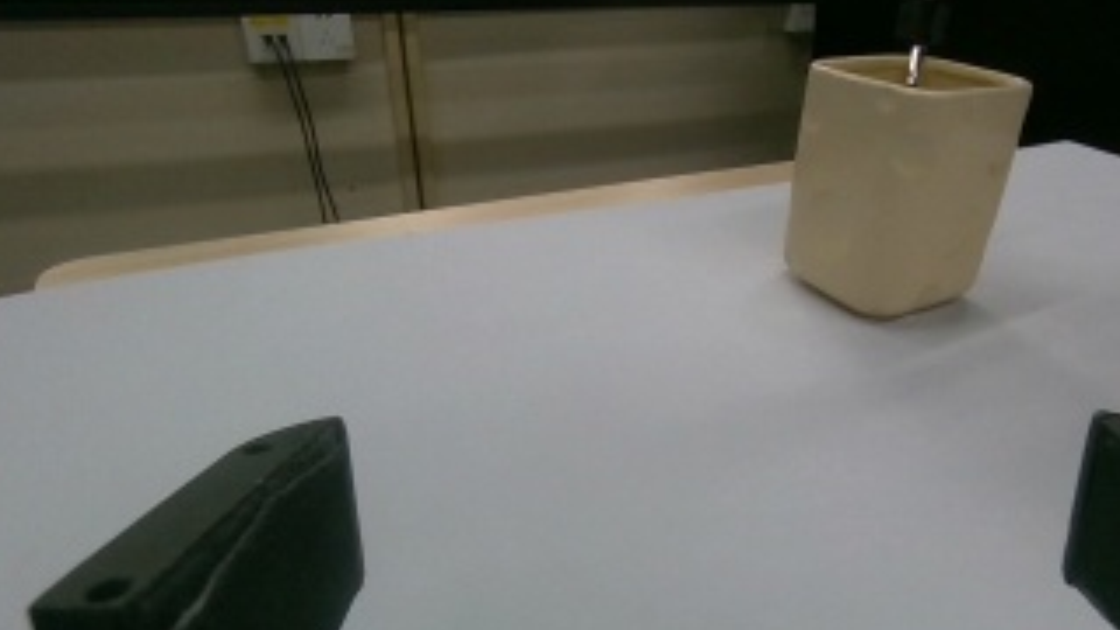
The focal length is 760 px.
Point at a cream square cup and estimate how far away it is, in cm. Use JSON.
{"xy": [908, 148], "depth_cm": 32.0}
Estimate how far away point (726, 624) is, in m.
0.21
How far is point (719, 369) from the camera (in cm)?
32.5
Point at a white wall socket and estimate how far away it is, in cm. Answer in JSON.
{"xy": [330, 43], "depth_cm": 128.6}
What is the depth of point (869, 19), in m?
1.26
